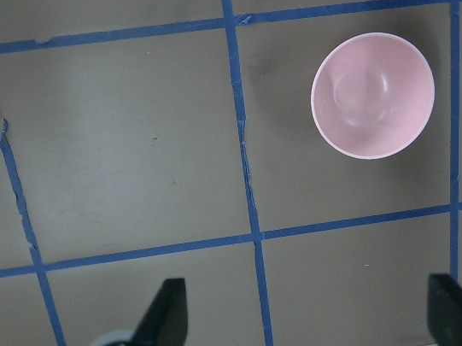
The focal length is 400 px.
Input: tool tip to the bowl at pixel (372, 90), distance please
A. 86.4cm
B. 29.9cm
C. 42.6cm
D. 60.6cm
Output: B. 29.9cm
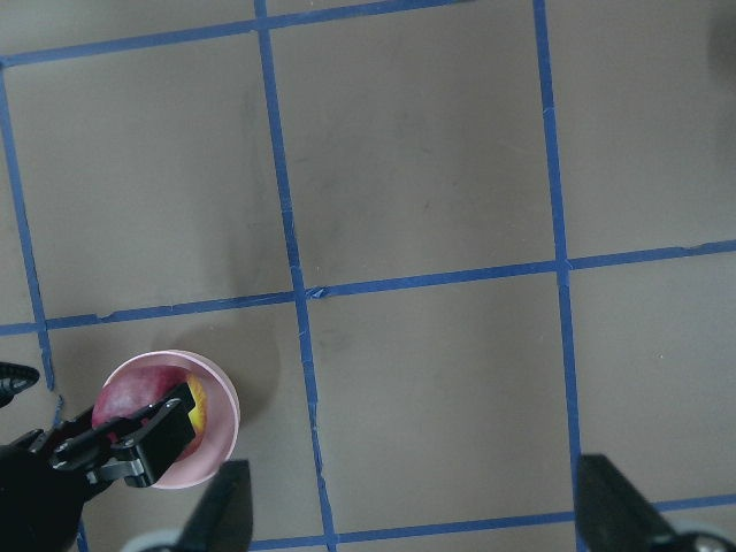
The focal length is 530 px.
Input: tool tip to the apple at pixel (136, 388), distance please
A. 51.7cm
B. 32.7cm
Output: B. 32.7cm
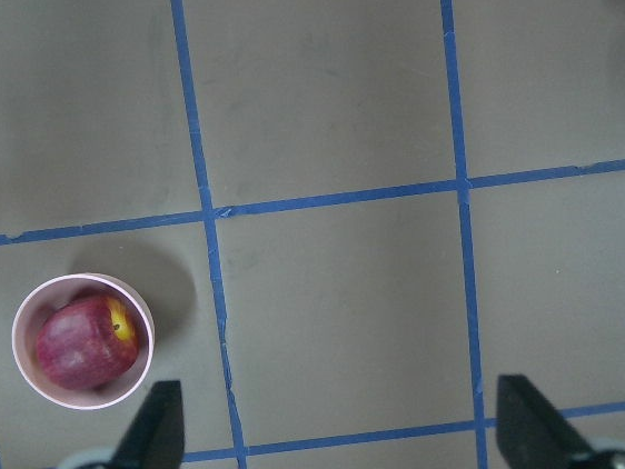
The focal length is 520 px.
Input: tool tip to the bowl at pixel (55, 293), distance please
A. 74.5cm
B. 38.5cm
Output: B. 38.5cm
